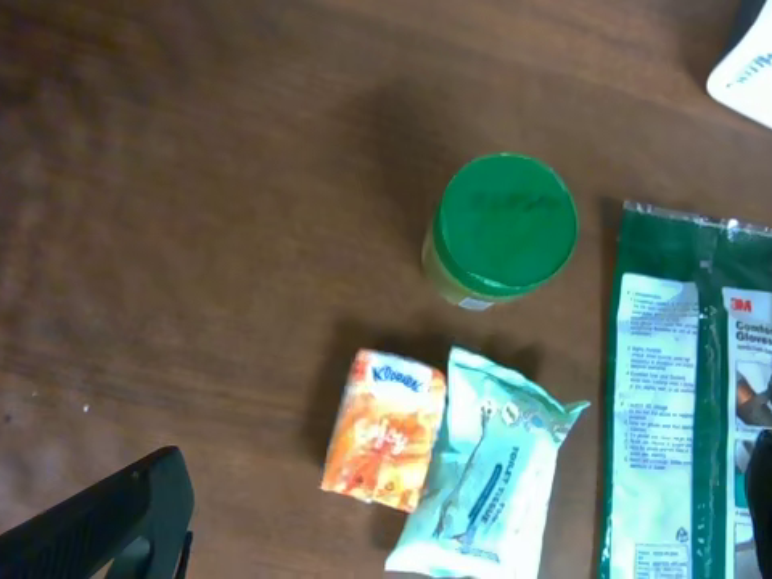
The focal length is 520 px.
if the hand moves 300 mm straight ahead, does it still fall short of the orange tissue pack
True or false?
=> false
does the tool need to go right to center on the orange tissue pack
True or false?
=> false
